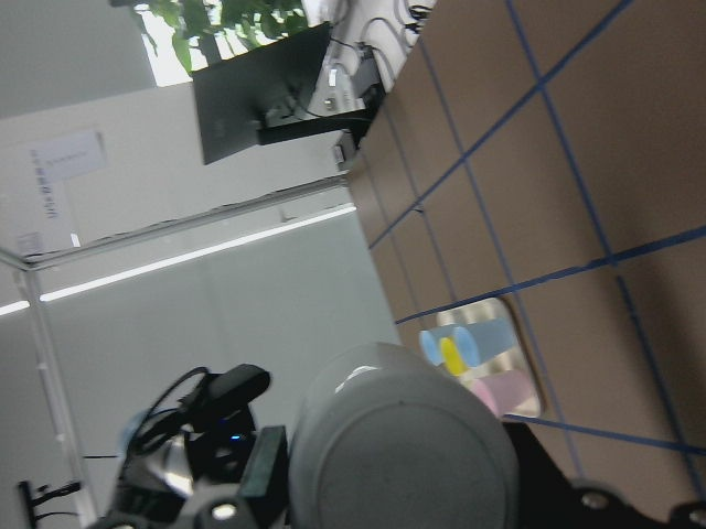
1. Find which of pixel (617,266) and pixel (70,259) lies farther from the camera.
Pixel (70,259).
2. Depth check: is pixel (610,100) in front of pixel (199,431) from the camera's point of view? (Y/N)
N.
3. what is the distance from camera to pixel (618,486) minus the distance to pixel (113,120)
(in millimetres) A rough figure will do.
-1820mm.
